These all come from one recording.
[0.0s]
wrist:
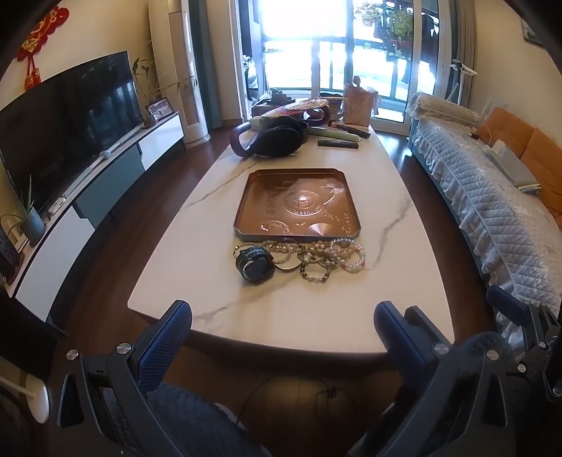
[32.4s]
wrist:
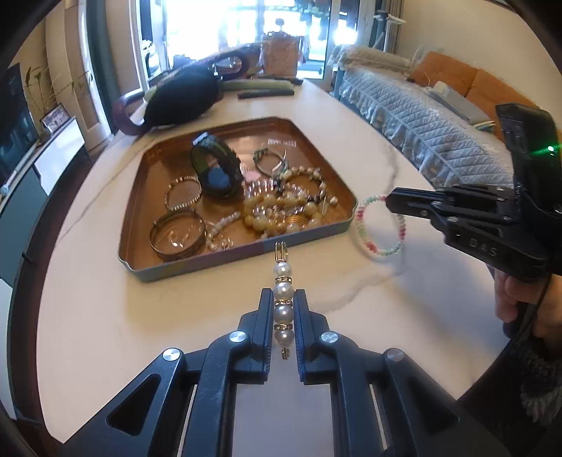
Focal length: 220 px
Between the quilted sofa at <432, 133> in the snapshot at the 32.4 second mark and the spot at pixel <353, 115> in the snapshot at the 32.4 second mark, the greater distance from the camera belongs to the quilted sofa at <432, 133> in the snapshot at the 32.4 second mark.
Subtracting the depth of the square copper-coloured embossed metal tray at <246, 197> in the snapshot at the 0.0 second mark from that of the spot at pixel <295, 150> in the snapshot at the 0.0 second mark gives 13cm.
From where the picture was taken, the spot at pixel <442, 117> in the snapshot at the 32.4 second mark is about 62cm away.
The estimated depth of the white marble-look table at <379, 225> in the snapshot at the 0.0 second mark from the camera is 44cm.
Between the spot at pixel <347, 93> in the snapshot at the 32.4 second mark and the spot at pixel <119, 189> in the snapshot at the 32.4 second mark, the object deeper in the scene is the spot at pixel <347, 93> in the snapshot at the 32.4 second mark.
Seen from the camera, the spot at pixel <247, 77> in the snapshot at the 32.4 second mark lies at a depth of 62cm.
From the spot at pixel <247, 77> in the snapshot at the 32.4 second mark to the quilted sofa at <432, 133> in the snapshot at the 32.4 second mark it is 81cm.
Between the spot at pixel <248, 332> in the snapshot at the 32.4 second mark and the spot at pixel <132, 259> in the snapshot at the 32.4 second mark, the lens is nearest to the spot at pixel <248, 332> in the snapshot at the 32.4 second mark.
